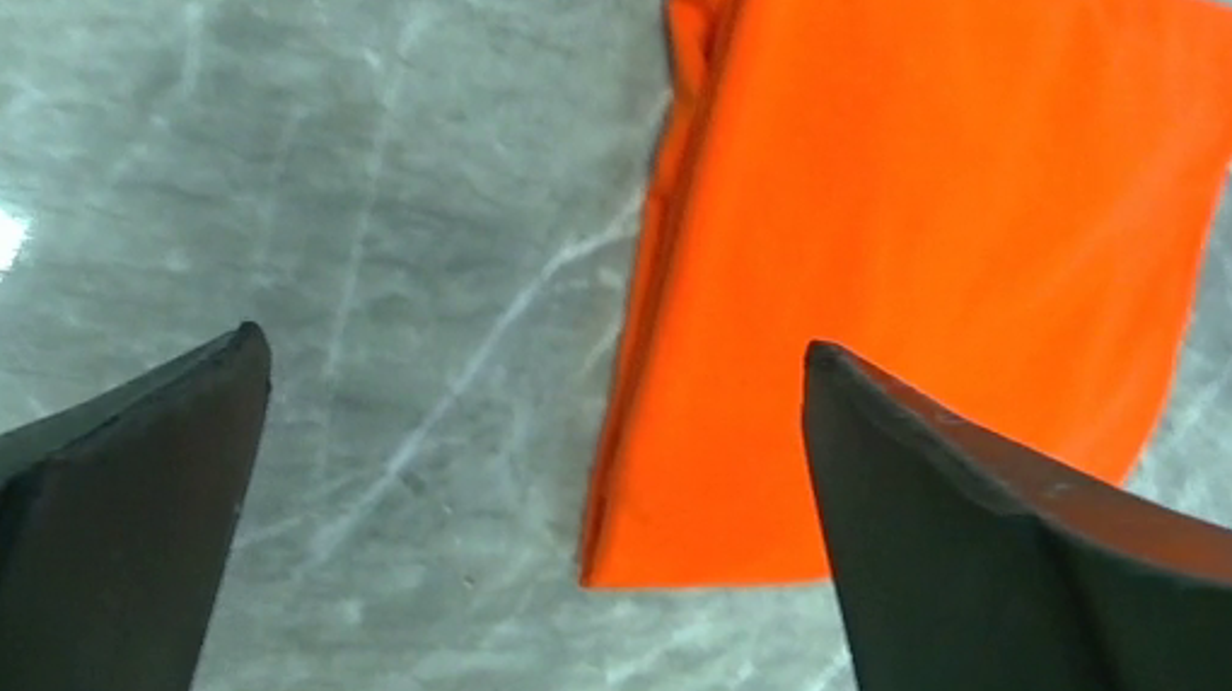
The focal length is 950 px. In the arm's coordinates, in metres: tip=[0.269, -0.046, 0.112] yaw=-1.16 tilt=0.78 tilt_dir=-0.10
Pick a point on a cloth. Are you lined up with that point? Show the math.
Cloth: pixel (950, 143)
Going straight down, the gripper lands at: (374, 232)
Gap right in the picture ≈ 0.171 m
Gap up in the picture ≈ 0.018 m
Picture right, in the arm's axes = (cos(yaw), sin(yaw)) = (cos(-1.16), sin(-1.16)) = (0.399, -0.917)
Picture up, in the arm's axes = (-sin(yaw), cos(yaw)) = (0.917, 0.399)
Move = gap right × picture right + gap up × picture up = 0.171 × (0.399, -0.917) + 0.018 × (0.917, 0.399) = (0.085, -0.150) m
New position = tip + move = (0.269, -0.046) + (0.085, -0.150) = (0.354, -0.196) m
Distance to move = √(0.085² + (-0.150)²) = 0.172 m
Lined up (within 0.02 m)? 0.172 ≥ 0.02, so no
